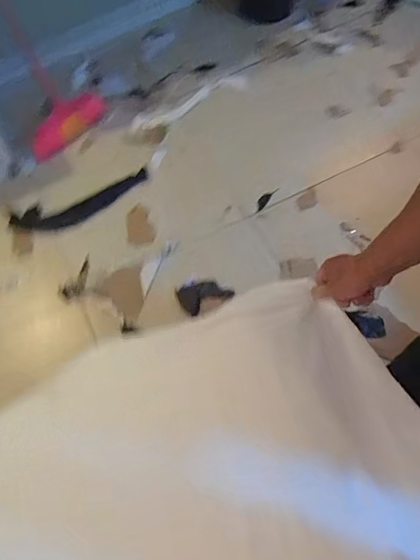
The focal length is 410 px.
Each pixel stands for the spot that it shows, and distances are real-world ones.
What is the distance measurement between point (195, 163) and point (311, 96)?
547mm

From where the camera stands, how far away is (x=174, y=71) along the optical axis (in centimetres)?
162.5

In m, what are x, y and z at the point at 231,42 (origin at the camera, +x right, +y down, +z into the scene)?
(0.084, -0.988, 1.700)

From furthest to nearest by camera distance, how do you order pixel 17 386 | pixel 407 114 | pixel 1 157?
pixel 407 114, pixel 1 157, pixel 17 386

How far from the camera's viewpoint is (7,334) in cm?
123.8

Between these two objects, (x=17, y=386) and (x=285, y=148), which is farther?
(x=285, y=148)

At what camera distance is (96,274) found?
1288 millimetres

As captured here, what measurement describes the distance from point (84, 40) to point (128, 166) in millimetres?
665

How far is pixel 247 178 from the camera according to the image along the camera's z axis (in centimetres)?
146.7

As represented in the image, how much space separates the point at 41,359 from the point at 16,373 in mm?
83

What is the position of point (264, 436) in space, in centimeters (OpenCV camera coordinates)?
(7.6, 23.1, 64.8)

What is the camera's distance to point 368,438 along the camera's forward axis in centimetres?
65.3

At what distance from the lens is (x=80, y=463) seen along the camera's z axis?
2.040 feet

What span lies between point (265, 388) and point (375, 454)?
0.557ft

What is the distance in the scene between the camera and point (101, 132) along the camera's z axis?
4.862 ft

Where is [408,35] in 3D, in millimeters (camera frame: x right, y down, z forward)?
(799, -1008, 1781)

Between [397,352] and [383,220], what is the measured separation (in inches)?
17.24

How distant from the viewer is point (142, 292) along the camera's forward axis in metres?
1.25

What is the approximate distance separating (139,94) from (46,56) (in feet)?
1.36

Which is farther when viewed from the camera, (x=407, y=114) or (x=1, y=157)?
(x=407, y=114)

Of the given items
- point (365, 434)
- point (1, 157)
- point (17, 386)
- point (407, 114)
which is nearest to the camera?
point (365, 434)

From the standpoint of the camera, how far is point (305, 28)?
5.773ft

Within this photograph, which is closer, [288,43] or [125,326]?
[125,326]
